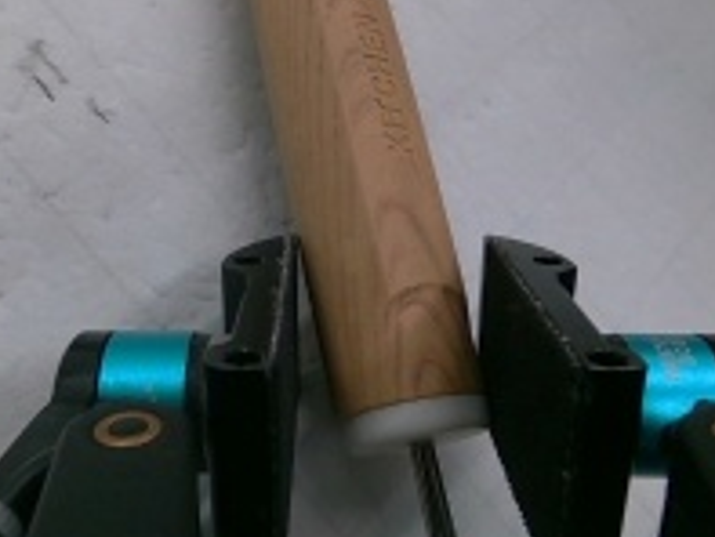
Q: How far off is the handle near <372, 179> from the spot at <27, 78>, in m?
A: 0.054 meters.
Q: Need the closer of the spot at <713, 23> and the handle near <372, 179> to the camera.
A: The handle near <372, 179>.
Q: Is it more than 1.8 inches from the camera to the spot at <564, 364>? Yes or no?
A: Yes.
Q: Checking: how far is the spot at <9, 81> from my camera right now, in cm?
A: 10.9 centimeters.
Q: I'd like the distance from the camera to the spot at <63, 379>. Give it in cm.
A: 7.5 centimeters.
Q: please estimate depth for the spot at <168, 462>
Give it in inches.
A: 2.5 inches.
